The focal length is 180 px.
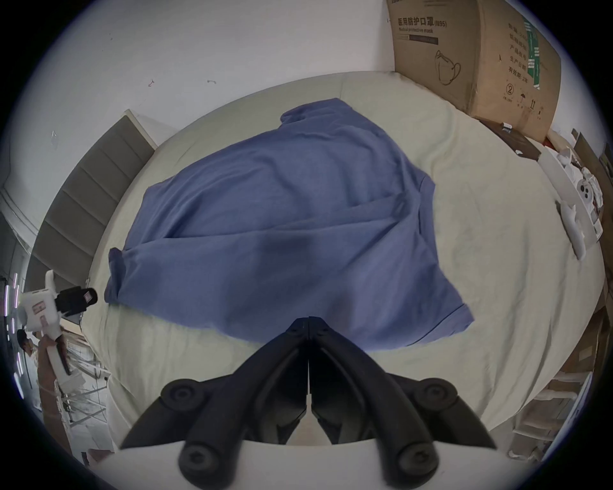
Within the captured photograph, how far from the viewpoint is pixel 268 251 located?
19.2 centimetres

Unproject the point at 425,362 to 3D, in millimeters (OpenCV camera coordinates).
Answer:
(103, 102, 113)

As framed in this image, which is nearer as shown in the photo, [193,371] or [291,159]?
[193,371]

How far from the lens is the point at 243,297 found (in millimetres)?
177

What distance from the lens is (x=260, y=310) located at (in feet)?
0.55

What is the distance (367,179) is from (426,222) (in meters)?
0.09

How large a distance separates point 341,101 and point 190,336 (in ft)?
1.66

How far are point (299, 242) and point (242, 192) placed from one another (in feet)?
0.47

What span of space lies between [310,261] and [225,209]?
16.3 centimetres

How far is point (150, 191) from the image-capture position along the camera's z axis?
41.2 cm

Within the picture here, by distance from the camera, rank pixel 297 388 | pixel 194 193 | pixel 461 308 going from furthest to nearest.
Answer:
1. pixel 194 193
2. pixel 461 308
3. pixel 297 388

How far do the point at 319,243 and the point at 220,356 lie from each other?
6.31 inches

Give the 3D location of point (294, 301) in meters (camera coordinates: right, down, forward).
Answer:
(-0.012, 0.053, 0.166)

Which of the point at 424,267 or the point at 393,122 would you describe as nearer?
the point at 424,267

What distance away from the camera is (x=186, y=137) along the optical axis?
0.58 metres

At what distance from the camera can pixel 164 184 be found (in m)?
0.39

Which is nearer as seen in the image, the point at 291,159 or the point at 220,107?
the point at 291,159

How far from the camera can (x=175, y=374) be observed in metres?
0.15

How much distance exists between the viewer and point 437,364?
0.11 meters

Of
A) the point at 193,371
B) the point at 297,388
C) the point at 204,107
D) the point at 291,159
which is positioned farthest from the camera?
the point at 204,107

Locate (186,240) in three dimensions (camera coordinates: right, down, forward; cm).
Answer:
(-17.3, -0.8, 22.6)

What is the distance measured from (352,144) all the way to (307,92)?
0.41 metres

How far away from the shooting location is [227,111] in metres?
0.59
